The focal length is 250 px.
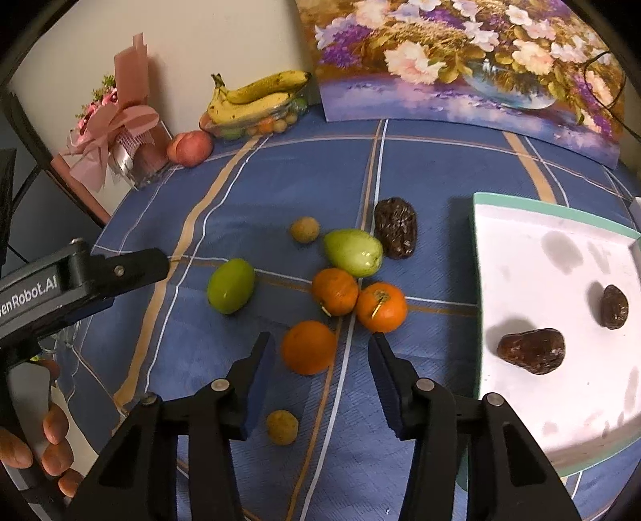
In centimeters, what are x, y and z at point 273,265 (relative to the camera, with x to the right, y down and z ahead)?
(-4.4, -0.9, 22.8)

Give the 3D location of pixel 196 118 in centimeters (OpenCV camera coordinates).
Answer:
(-30.2, -38.7, 46.0)

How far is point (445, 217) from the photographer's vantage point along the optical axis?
0.670 feet

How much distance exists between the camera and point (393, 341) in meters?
0.17

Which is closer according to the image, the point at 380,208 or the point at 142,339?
the point at 380,208

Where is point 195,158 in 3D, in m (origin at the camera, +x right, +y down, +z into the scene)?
(-0.234, -0.220, 0.384)

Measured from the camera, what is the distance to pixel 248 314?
0.686 feet

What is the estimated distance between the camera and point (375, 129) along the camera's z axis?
305mm

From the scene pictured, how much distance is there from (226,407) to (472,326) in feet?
0.56

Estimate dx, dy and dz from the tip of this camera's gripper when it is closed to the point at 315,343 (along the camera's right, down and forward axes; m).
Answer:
(-0.004, 0.007, 0.026)

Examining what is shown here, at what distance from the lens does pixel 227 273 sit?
0.656 ft

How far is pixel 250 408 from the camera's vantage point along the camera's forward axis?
0.230ft

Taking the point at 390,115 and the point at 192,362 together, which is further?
the point at 390,115

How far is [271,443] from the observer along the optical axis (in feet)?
0.49

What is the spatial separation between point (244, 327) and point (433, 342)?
0.15 m

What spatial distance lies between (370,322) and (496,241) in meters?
0.14

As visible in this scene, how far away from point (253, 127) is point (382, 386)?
1.469ft

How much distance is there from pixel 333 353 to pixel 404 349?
51 mm

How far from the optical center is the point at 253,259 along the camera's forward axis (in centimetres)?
23.8

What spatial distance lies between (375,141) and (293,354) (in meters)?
0.28

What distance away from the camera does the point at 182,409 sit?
2.53 inches

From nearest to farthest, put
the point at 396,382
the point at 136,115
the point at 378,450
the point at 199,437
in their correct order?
the point at 199,437, the point at 396,382, the point at 378,450, the point at 136,115

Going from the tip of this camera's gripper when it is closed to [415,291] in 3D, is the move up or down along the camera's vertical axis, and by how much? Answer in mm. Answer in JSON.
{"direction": "up", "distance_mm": 24}

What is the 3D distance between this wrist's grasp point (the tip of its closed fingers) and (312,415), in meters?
0.07

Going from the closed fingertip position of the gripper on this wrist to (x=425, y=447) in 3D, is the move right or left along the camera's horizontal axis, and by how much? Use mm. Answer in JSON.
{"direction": "right", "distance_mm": 26}

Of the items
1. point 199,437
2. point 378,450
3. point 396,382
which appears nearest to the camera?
point 199,437

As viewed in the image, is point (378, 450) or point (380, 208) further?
point (380, 208)
